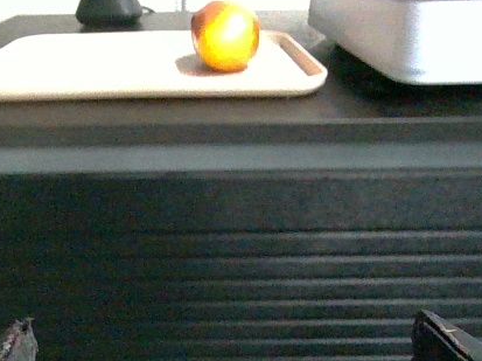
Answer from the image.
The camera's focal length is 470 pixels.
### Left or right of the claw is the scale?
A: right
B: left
A

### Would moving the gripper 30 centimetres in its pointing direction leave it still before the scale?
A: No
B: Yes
A

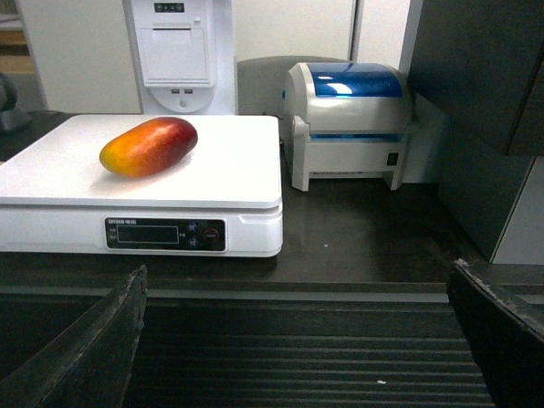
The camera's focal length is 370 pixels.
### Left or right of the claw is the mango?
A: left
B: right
A

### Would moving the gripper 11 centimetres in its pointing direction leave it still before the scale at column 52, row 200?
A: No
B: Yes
B

